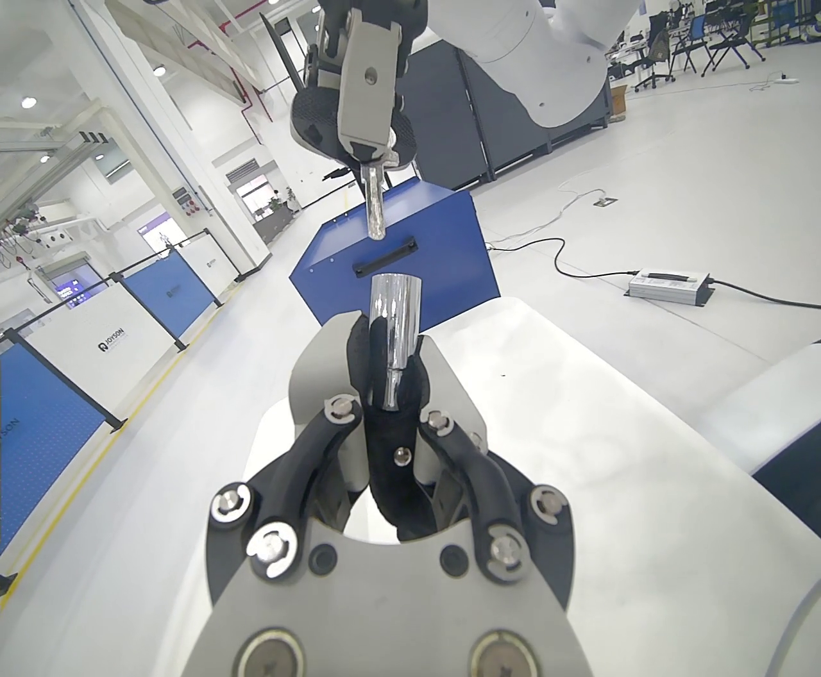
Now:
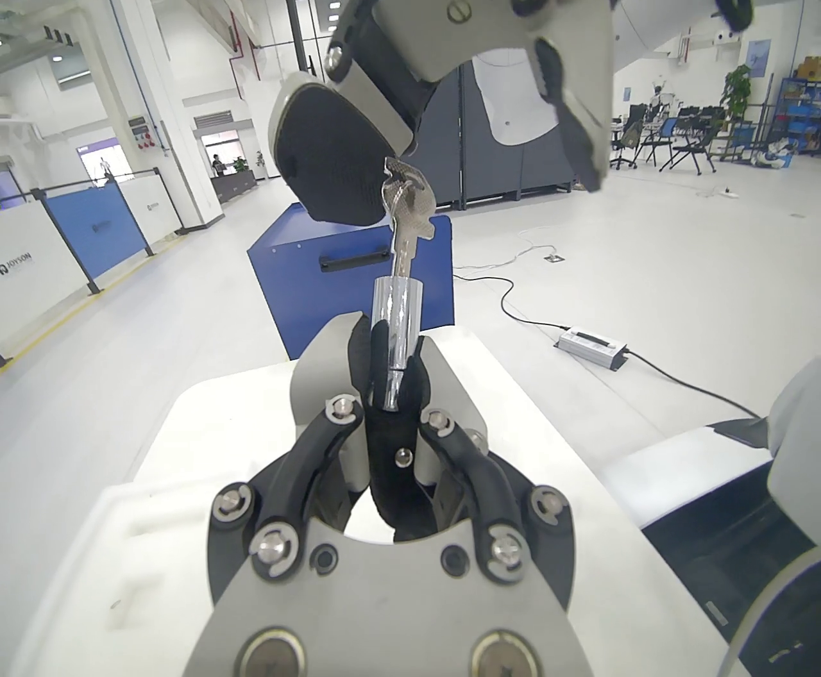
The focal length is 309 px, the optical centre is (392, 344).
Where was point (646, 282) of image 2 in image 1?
[717, 200]
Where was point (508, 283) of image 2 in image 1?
[559, 241]
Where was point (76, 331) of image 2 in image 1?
[174, 384]
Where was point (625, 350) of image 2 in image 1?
[708, 280]
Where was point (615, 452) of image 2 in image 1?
[719, 396]
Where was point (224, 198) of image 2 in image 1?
[268, 239]
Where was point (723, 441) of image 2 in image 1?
out of view
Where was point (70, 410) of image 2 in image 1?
[182, 452]
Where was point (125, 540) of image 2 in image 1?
hidden
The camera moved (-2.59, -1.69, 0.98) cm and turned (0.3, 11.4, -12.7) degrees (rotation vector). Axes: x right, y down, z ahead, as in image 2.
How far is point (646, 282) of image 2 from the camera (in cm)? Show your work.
In image 1: (717, 200)
Lens distortion: too large to triangulate
Depth by eye: about 195.0 cm
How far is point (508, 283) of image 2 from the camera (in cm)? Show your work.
In image 1: (559, 241)
Lens distortion: small
With the camera's turn undone = (559, 241) rotated by (-0.3, -11.4, 12.7) degrees = (503, 281)
Shift in x = 503 - 508 = -5 px, too small to triangulate
Depth by eye: about 219.0 cm
